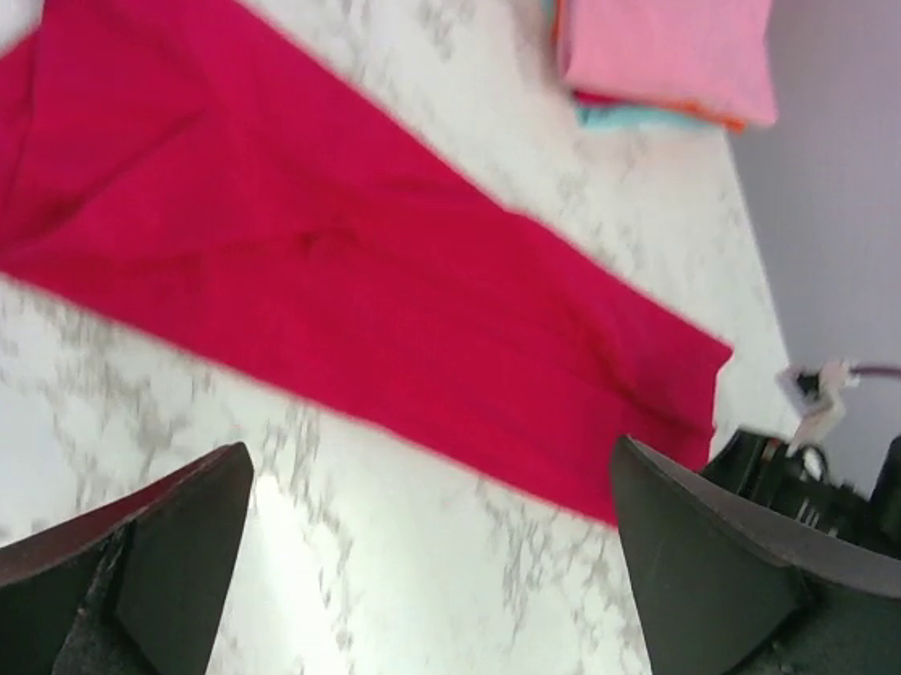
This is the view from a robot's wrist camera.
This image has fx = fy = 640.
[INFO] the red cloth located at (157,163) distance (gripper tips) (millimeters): 316
